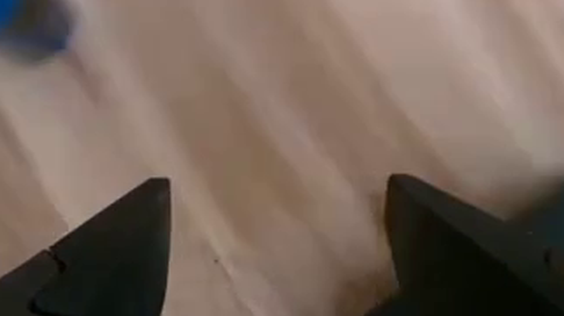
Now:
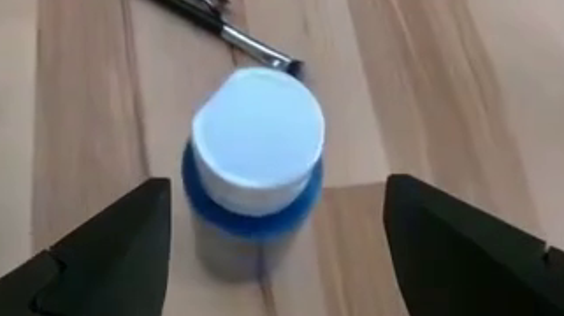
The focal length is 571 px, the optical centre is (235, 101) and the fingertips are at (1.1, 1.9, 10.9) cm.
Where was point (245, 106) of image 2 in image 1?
out of view
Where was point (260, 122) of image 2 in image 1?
out of view
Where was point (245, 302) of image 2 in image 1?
[56, 73]
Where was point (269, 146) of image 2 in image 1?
out of view
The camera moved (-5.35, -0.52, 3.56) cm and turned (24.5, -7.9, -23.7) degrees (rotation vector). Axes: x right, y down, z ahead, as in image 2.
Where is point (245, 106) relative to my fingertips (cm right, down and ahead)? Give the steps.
In image 1: out of view, so can't triangulate
Depth ≈ 11.3 cm
Right of the camera = (x - centre x) · depth / focal length = (245 - 235) · 11.3 / 571 = 0.2 cm
Down from the camera = (y - centre y) · depth / focal length = (106 - 101) · 11.3 / 571 = 0.1 cm
From the fingertips = (right, down, depth) - fingertips = (0.2, 0.1, 11.3) - (1.1, 1.9, 10.9) = (-0.9, -1.8, 0.4) cm
Is that point where the fingertips would close? maybe
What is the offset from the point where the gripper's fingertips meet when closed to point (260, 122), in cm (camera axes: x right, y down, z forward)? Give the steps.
In image 1: out of view, so can't triangulate
Depth ≈ 11.2 cm
Right of the camera = (x - centre x) · depth / focal length = (260 - 235) · 11.2 / 571 = 0.5 cm
Down from the camera = (y - centre y) · depth / focal length = (122 - 101) · 11.2 / 571 = 0.4 cm
From the fingertips = (right, down, depth) - fingertips = (0.5, 0.4, 11.2) - (1.1, 1.9, 10.9) = (-0.6, -1.5, 0.3) cm
Is that point where the fingertips would close? maybe
